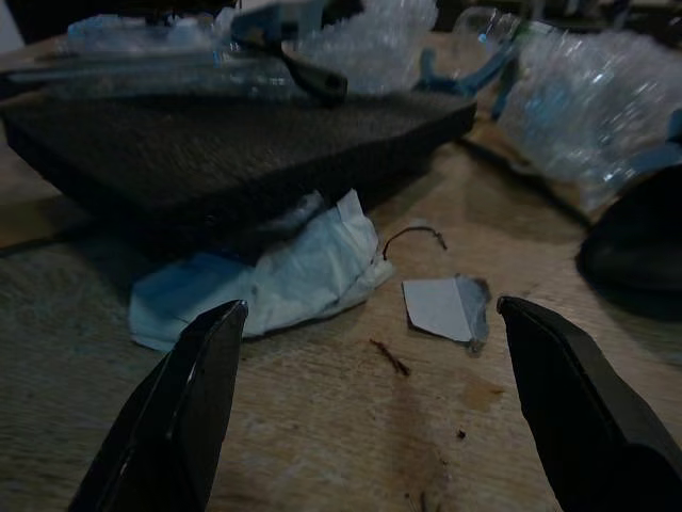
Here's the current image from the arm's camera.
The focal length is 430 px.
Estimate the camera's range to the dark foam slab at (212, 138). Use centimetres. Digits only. 17.7
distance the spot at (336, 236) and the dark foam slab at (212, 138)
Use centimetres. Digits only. 6.6
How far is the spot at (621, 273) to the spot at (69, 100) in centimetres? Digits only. 26.4
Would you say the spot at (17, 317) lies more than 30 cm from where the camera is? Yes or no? no
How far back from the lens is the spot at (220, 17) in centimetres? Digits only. 24.9
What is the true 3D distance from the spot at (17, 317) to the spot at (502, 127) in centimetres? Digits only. 26.4
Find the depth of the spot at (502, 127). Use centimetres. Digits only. 26.6
